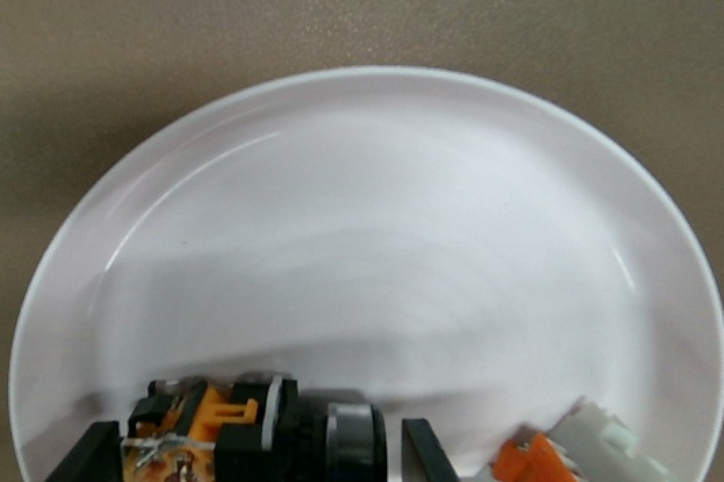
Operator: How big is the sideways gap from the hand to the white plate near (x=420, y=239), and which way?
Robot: 44 millimetres right
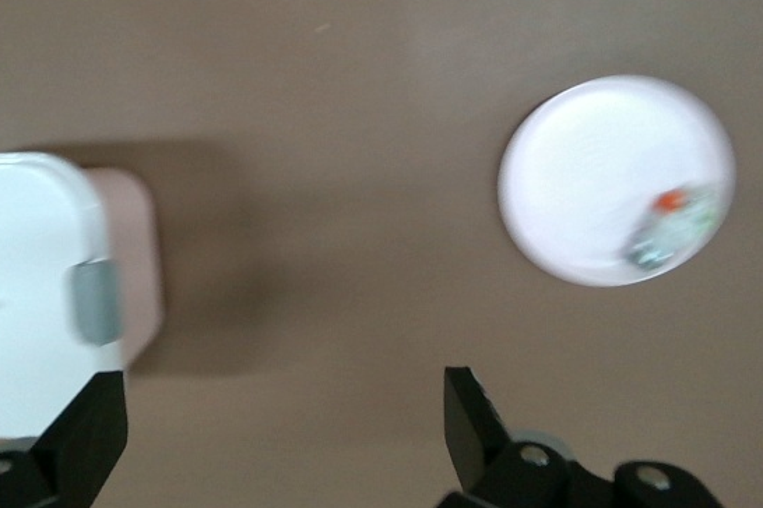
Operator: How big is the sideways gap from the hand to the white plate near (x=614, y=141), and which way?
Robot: 279 millimetres right
